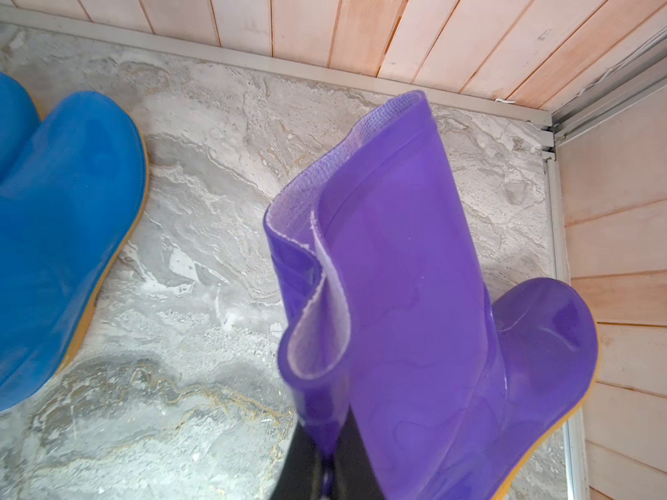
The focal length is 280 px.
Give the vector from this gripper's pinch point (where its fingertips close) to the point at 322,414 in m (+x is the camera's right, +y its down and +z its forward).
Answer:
(-0.001, -0.014, -0.030)

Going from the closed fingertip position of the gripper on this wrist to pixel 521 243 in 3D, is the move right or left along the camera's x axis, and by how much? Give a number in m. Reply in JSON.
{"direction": "right", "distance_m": 0.228}

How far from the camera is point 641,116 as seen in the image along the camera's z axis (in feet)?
1.054

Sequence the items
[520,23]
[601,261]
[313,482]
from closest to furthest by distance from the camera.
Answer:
[313,482] < [520,23] < [601,261]

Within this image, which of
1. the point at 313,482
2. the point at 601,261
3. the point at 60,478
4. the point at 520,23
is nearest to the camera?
the point at 313,482

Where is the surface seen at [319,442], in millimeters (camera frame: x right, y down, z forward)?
(-4, 42, 67)

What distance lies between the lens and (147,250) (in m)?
0.269

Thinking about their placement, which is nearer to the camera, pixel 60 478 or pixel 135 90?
pixel 60 478

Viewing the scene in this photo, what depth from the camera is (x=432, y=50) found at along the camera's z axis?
313 millimetres

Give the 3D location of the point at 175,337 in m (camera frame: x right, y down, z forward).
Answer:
(-0.150, 0.077, 0.261)

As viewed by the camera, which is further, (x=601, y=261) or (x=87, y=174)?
(x=601, y=261)

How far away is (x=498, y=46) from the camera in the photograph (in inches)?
11.94

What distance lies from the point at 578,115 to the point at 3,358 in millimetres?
613

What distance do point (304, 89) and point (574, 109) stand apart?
0.352 meters

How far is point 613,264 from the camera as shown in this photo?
345 mm

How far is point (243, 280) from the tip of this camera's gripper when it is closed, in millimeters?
206

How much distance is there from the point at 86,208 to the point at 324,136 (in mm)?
234

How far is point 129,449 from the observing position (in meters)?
0.241

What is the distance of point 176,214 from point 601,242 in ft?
1.646

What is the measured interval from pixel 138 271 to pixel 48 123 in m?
0.137

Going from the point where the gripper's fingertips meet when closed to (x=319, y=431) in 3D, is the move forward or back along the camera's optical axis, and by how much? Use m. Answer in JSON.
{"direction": "back", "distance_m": 0.029}

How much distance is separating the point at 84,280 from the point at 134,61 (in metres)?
0.227

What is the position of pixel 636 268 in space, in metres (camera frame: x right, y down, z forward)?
(0.341, 0.020, 0.323)

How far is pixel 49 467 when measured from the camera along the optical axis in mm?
230

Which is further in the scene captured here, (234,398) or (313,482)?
(234,398)

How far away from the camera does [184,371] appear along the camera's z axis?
10.18 inches

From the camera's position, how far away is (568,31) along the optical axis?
0.936ft
